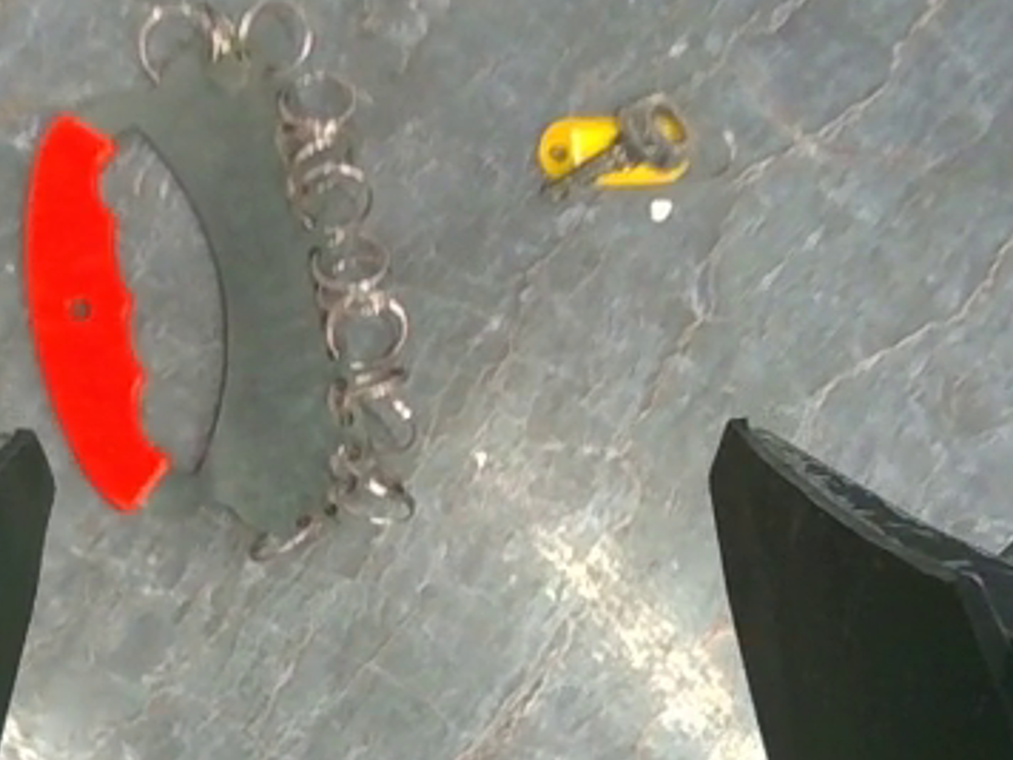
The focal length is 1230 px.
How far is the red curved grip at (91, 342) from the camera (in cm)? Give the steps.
Actual size: about 11.5 cm
Opposite edges: (53, 124), (120, 508)
Size in the image = sqrt((120 - 53)^2 + (508 - 124)^2) = 390 px
Distance = focal length * actual size / size in the image = 1230 * 11.5 / 390 = 36.3 cm
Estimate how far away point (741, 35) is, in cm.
40.4
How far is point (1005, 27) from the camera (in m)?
0.419
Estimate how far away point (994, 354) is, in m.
0.395
